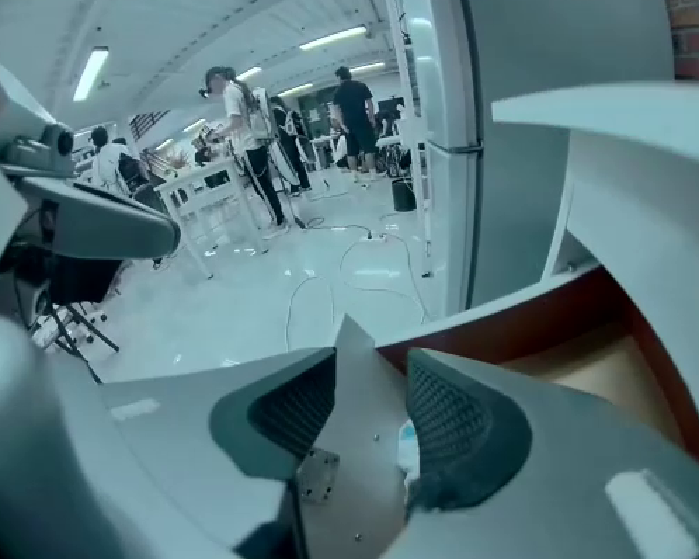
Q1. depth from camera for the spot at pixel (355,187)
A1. ~2.59 meters.

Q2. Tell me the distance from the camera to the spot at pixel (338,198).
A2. ~2.38 meters.

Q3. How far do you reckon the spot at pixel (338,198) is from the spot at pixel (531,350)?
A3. ~2.45 meters.

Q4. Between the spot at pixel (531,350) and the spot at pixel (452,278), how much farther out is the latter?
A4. ~0.22 meters.

